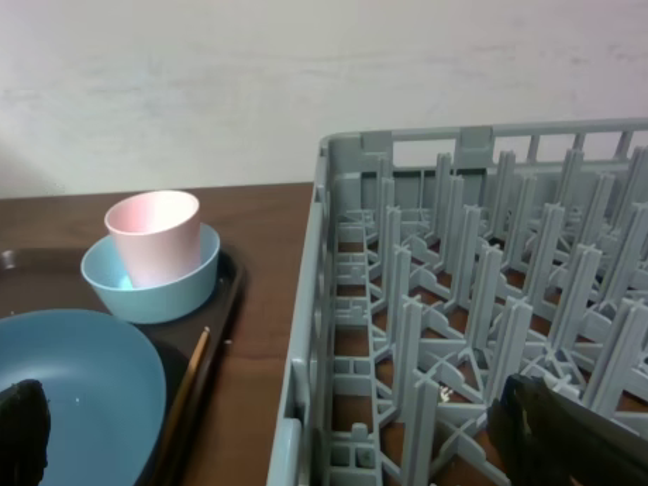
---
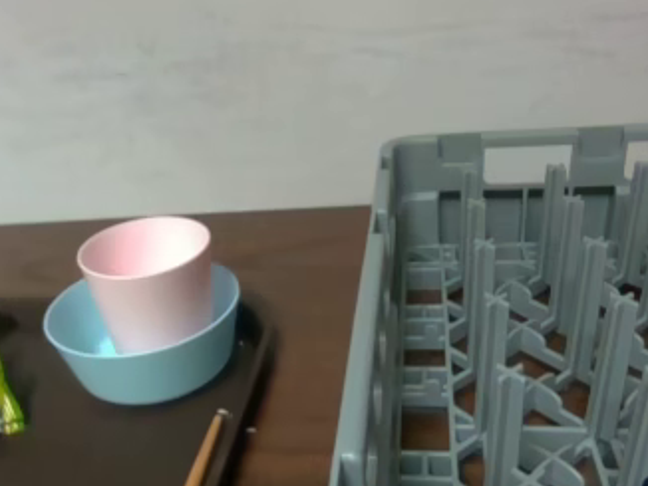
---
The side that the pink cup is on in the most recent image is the left.
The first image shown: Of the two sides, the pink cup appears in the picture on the left.
